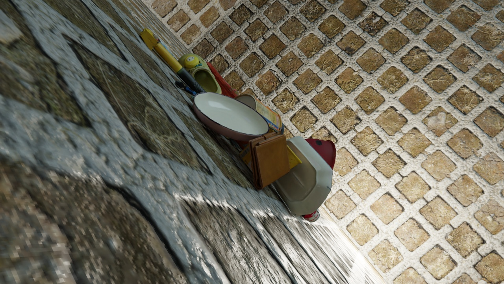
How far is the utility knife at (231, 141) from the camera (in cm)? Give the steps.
Opposite edges: (192, 93), (238, 150)
Actual size across the view ≈ 19.4 cm
Apparent size = √((238 - 192)² + (150 - 93)²) = 73 px
Focal length ≈ 360 px
Depth = focal length × actual size / apparent size = 360 × 19.4 / 73 = 95.7 cm
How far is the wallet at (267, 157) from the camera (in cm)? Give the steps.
Opposite edges: (268, 132), (267, 185)
Actual size across the view ≈ 11.6 cm
Apparent size = √((268 - 267)² + (185 - 132)²) = 53 px
Depth = focal length × actual size / apparent size = 360 × 11.6 / 53 = 78.8 cm
